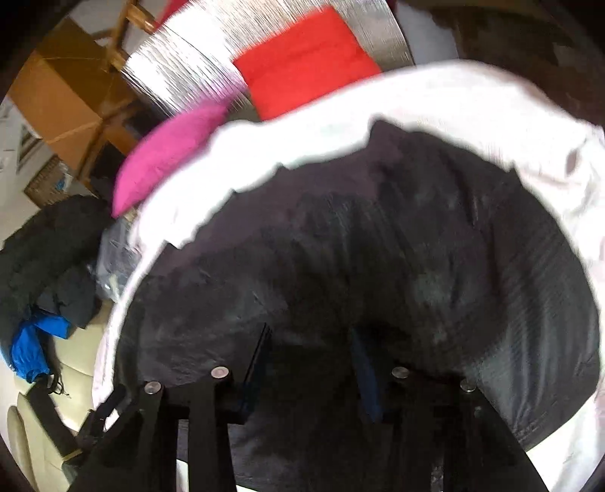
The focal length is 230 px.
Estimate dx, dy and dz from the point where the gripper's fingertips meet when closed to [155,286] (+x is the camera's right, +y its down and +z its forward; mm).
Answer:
(-218, -9, 157)

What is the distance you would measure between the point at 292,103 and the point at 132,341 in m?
0.631

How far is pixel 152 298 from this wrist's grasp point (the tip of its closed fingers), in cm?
25.3

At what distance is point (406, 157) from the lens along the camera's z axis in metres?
0.155

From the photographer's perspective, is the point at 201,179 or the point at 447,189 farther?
the point at 201,179

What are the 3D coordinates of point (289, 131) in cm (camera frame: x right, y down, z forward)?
(-3.3, -27.6, 42.1)

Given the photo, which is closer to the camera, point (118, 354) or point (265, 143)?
point (118, 354)

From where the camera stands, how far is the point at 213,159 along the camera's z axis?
45.8 centimetres

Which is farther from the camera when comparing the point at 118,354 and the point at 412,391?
the point at 118,354

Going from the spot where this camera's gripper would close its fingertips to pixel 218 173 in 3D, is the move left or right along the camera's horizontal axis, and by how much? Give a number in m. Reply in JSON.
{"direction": "left", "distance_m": 0.189}

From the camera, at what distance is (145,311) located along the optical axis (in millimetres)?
261

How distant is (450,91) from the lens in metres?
0.247

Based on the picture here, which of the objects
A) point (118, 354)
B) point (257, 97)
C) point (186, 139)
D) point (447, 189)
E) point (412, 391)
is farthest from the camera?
point (257, 97)

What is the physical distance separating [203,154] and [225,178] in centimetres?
11.9

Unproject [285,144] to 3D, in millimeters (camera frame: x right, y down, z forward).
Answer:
(-38, -225, 388)

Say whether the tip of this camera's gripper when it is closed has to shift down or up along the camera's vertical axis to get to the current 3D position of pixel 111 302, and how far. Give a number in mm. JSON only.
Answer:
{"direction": "down", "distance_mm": 74}

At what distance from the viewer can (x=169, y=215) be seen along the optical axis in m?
0.515

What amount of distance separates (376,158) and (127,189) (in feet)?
2.106

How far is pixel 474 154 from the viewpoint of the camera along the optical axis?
0.119m

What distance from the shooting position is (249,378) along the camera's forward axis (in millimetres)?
80

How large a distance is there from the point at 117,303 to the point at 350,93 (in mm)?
848

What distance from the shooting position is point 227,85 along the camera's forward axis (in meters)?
0.643

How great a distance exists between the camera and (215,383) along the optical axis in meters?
0.072

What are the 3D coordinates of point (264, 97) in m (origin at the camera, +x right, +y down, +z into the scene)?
(-0.120, -0.490, 0.540)

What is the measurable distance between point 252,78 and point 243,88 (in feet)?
0.488

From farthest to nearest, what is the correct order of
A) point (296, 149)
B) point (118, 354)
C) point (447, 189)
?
point (296, 149), point (118, 354), point (447, 189)

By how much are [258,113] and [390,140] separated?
557 mm
